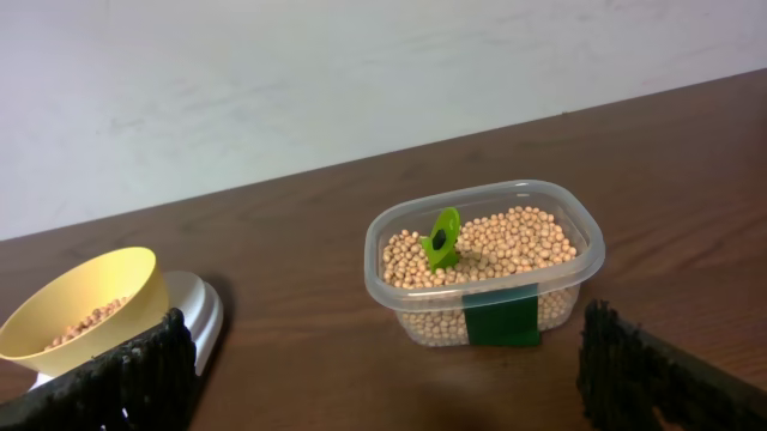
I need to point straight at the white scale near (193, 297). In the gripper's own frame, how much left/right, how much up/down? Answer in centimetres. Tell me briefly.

You'd move 17.1cm left and 14.5cm down.

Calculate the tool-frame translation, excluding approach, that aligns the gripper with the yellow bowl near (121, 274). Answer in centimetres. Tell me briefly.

Go 24.1cm left and 12.9cm down.

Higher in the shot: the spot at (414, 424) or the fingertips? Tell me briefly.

The fingertips are higher in the shot.

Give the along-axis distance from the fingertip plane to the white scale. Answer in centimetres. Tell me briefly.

About 21.5cm along the axis.

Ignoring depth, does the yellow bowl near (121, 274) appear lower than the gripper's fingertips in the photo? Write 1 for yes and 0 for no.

0.

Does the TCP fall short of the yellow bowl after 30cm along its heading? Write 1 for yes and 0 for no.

0

